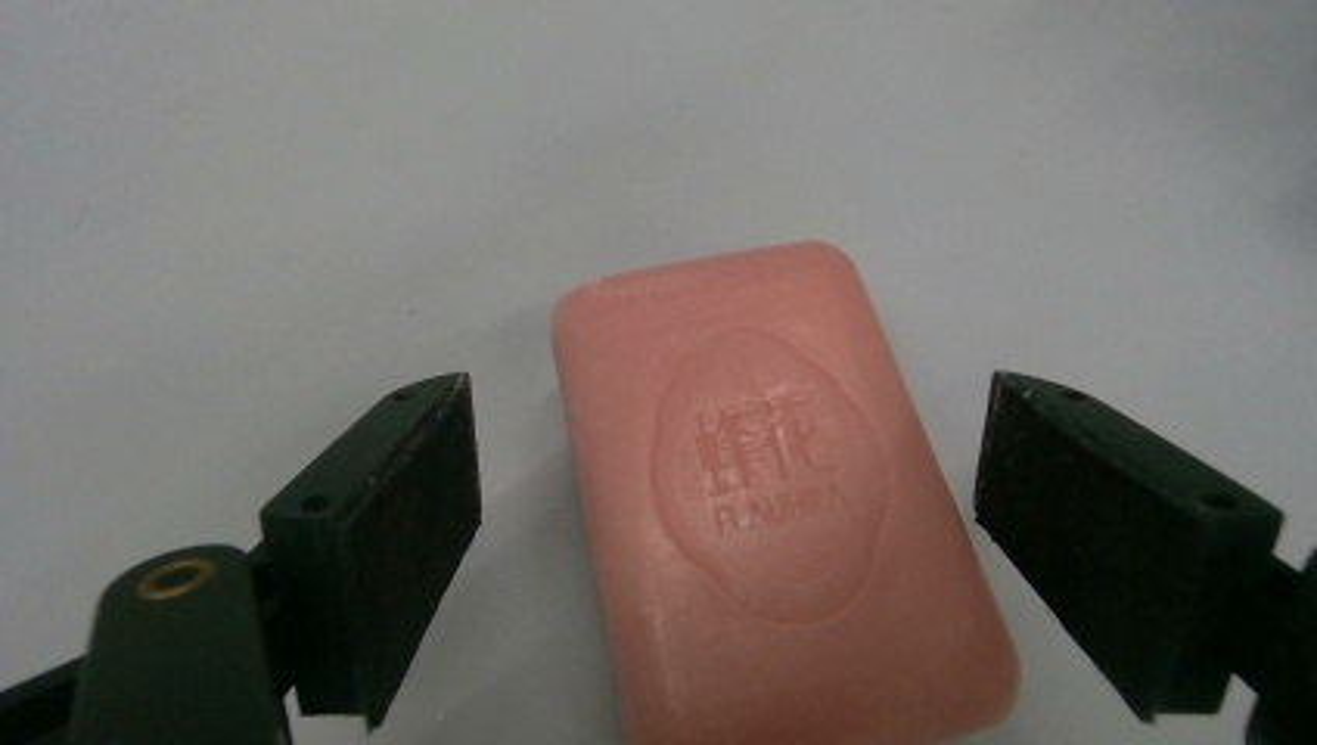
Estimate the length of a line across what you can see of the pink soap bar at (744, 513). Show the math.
Real size ≈ 5.0 cm
Endpoints: (590, 542), (938, 478)
Apparent size = sqrt((938 - 590)^2 + (542 - 478)^2) = 354 px
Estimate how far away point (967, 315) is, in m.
0.14
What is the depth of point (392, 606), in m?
0.07
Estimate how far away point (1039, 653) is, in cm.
11.1
